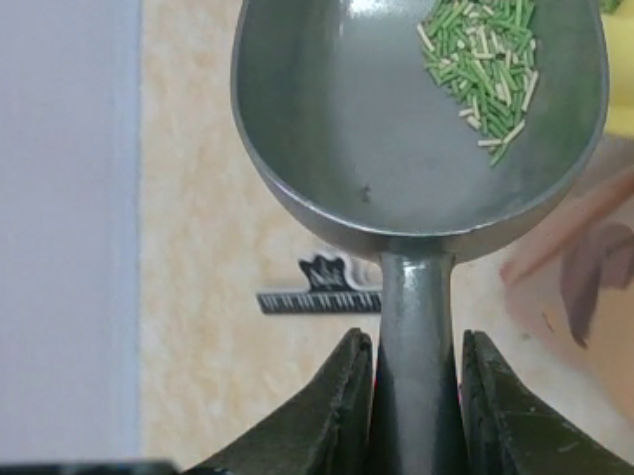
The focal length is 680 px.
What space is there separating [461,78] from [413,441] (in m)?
0.099

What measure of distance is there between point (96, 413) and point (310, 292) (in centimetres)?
26.9

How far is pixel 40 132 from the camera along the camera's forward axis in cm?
58.6

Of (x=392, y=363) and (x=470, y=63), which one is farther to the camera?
(x=470, y=63)

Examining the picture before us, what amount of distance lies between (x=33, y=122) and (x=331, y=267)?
0.982 feet

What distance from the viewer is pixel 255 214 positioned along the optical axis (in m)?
0.511

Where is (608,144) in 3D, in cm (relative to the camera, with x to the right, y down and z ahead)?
(15.0, -4.8, 33.3)

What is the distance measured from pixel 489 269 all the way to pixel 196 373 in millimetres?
276

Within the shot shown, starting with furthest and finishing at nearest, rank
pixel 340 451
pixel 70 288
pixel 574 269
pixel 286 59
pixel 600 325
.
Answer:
pixel 70 288 → pixel 574 269 → pixel 600 325 → pixel 286 59 → pixel 340 451

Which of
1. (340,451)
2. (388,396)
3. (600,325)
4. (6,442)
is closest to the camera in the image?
(340,451)

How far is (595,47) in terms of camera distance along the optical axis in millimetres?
143

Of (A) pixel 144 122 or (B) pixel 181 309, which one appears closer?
(B) pixel 181 309

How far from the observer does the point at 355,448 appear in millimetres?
101

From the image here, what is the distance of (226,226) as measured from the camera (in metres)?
0.533

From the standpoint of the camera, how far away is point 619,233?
10.62 inches

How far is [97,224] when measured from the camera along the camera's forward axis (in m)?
0.616

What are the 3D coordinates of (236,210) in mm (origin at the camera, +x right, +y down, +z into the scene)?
(-59, -20, 526)

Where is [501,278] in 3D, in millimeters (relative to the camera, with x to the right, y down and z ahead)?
(103, 23, 369)

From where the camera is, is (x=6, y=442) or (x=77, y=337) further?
(x=77, y=337)

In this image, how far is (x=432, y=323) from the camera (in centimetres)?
12.6

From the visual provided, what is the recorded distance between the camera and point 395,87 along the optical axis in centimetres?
17.7

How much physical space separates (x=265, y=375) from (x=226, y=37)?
25.8cm

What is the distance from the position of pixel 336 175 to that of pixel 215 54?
1.340 ft
